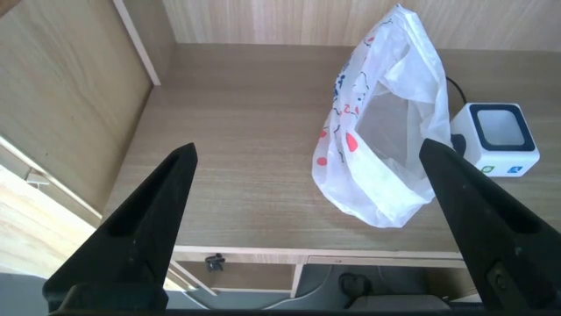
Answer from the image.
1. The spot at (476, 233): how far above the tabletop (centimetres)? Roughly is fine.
Its height is 31 cm.
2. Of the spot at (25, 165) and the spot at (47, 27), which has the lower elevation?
It's the spot at (25, 165).
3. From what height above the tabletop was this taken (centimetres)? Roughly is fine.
It's 40 cm up.
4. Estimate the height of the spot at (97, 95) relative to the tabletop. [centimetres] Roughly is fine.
Its height is 9 cm.
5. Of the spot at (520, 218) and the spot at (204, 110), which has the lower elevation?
The spot at (204, 110) is lower.
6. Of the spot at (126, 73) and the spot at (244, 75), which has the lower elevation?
It's the spot at (244, 75).
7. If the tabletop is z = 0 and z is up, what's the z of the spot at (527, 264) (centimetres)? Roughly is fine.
Its height is 33 cm.
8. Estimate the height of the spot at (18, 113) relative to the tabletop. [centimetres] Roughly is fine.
Its height is 16 cm.
